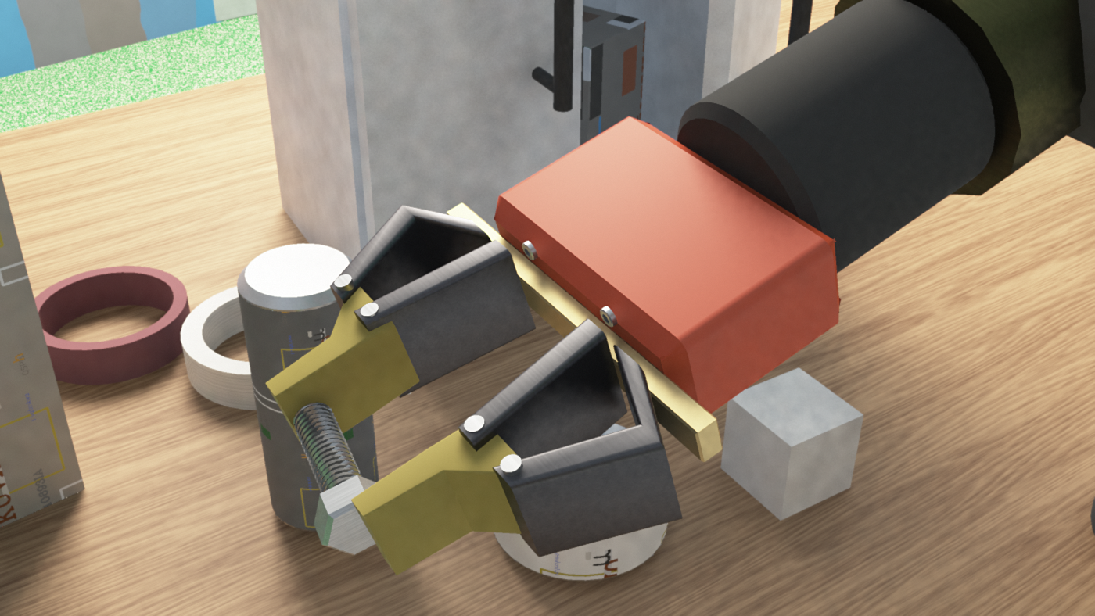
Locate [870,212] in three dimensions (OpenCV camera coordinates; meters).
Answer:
(0.079, -0.024, 0.297)

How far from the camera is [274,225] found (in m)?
0.837

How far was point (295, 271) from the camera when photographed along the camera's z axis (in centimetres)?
52.5

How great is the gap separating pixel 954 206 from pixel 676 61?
0.226m

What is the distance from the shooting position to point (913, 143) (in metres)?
0.297

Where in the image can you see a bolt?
(333, 479)

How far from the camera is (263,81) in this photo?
1.056m

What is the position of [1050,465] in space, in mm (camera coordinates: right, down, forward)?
(260, 82, 624)

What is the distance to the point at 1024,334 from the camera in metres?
0.727

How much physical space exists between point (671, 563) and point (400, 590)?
12.6 cm

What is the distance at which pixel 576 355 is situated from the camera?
0.268m

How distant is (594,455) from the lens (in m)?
0.248

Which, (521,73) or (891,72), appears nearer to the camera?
(891,72)

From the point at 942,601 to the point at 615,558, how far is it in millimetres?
149

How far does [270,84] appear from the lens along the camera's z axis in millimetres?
800

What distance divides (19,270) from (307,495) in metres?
0.163

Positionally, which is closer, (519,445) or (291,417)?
(519,445)

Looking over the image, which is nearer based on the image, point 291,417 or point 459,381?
point 291,417
